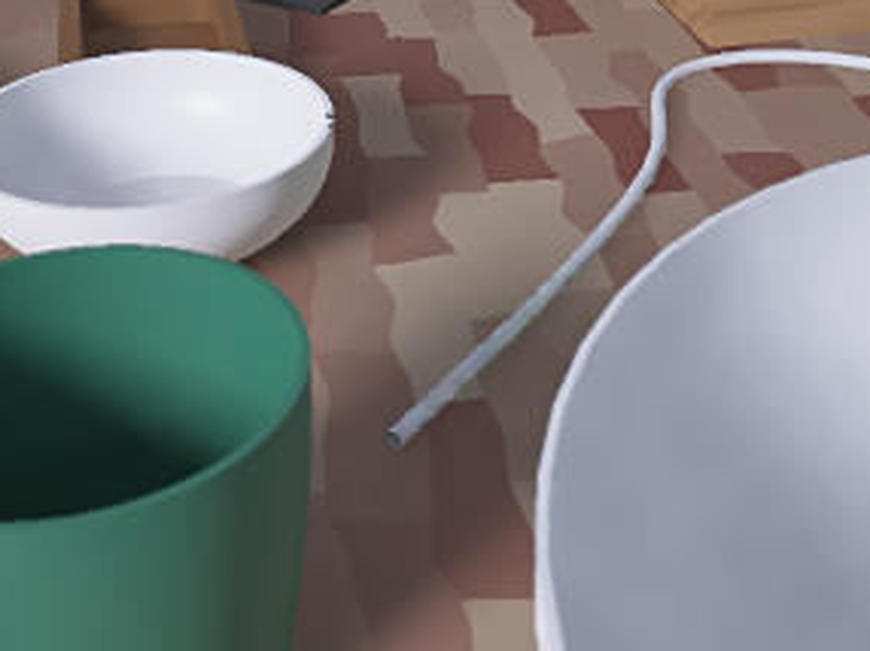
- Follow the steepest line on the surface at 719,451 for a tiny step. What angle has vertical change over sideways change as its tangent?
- 55 degrees
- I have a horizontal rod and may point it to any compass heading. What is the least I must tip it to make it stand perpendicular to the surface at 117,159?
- 52 degrees
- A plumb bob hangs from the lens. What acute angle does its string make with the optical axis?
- 56 degrees
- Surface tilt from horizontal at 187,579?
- 84 degrees
